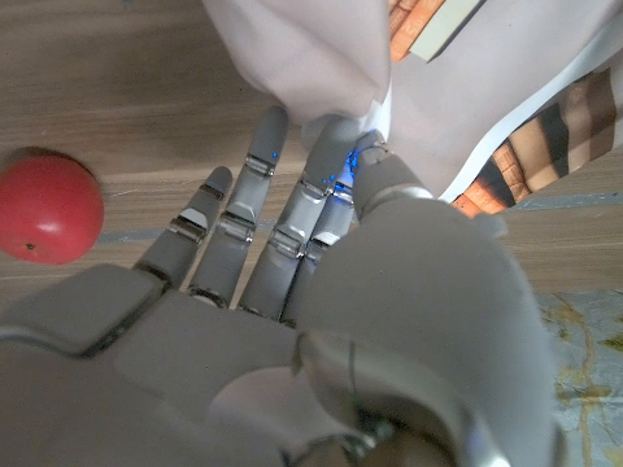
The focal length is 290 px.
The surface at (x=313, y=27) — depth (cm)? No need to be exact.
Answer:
11 centimetres
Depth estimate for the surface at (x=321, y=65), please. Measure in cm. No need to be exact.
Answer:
12 centimetres
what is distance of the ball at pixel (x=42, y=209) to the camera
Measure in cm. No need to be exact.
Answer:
18 centimetres
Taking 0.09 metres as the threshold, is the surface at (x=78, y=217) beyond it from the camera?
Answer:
yep
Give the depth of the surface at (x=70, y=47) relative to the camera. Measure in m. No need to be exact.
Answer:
0.15 metres
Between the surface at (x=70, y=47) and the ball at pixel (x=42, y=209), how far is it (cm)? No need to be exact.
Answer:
10 centimetres
